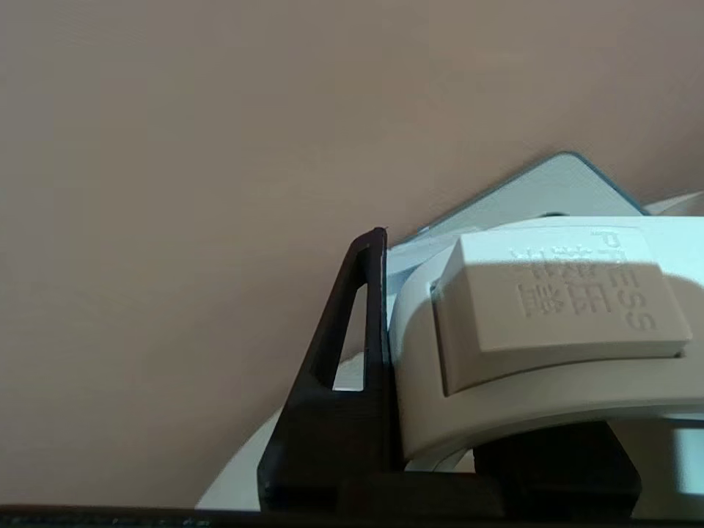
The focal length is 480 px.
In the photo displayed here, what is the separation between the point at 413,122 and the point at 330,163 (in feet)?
0.205

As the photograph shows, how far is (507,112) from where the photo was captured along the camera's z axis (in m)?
0.339

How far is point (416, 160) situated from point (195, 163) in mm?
148

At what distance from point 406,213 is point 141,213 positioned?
0.185m

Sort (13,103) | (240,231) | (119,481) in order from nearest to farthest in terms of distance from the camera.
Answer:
(13,103), (240,231), (119,481)

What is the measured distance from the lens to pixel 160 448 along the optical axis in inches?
18.03

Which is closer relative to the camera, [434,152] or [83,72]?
[83,72]

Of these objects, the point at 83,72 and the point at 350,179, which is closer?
the point at 83,72

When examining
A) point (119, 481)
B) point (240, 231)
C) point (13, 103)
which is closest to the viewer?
point (13, 103)

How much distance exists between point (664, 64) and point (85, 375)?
1.647 ft

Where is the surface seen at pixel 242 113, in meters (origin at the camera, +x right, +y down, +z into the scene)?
(-0.062, -0.086, 0.277)

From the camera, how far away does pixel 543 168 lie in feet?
1.167

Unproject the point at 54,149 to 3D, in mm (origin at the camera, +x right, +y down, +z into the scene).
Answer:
(-155, -60, 259)

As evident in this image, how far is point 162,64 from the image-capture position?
0.249 meters

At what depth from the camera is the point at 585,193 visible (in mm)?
329

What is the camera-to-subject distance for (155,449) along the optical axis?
0.456 m

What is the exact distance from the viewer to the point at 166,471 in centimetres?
48.3

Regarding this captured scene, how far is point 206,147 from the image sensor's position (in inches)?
11.14

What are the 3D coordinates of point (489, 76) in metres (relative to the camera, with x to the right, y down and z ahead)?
(0.092, -0.125, 0.314)

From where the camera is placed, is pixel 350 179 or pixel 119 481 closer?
pixel 350 179

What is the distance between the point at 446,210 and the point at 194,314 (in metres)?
0.211

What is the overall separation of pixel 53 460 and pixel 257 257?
262mm

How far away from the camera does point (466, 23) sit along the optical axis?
0.284 metres
